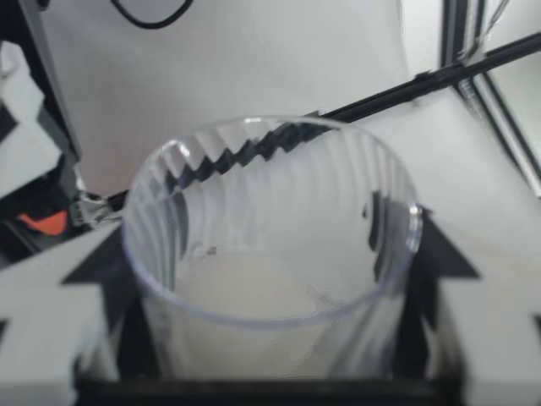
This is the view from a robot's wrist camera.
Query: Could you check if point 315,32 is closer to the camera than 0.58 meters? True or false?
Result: false
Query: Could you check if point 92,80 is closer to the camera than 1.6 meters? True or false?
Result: true
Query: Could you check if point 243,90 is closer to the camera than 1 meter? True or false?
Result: true
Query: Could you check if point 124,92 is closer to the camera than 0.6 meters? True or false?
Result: false
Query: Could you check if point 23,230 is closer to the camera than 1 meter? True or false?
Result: true
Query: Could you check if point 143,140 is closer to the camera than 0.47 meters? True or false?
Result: false
